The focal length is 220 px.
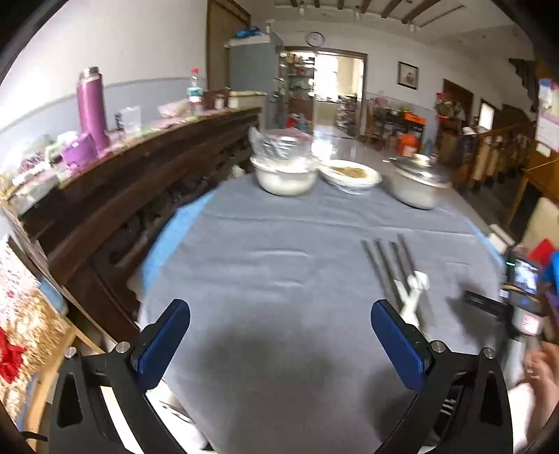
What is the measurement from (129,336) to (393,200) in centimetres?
78.5

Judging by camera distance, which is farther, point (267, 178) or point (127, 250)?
point (267, 178)

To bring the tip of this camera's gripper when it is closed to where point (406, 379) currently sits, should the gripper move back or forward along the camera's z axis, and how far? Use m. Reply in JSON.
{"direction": "back", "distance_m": 0.066}

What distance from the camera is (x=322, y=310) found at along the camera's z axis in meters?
0.283

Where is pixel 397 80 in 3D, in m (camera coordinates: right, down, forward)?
(2.472, -3.315, 3.018)

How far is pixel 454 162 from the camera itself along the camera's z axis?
317.7 centimetres

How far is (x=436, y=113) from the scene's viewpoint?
313.2 cm

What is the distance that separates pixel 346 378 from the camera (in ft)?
0.666

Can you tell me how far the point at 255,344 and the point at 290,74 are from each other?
4.892 m

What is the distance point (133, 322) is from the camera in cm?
33.9

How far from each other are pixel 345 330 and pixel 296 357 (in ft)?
0.249

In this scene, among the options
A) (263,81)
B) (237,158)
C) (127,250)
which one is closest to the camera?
(127,250)

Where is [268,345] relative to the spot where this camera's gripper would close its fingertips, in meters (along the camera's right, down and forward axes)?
(-0.013, 0.094, 0.108)

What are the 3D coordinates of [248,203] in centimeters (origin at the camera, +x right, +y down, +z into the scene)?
(-7.4, -8.9, 51.3)

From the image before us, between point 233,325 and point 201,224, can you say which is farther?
point 201,224

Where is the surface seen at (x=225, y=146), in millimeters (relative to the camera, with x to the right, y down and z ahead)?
(-172, -302, 629)

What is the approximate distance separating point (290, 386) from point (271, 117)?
2953 mm

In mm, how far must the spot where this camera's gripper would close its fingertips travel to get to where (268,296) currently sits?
175

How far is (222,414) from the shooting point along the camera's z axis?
16.4 centimetres

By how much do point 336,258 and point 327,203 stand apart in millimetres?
208

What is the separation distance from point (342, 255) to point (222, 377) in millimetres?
284

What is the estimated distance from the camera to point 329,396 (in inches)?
7.30

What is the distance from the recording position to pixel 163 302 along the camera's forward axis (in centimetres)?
27.2

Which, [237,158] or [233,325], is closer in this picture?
[233,325]

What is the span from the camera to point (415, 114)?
332.3cm

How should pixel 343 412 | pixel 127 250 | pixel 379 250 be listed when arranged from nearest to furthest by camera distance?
pixel 343 412 → pixel 127 250 → pixel 379 250

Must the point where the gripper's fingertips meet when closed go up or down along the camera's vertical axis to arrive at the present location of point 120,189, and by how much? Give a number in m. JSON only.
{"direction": "up", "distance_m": 0.118}
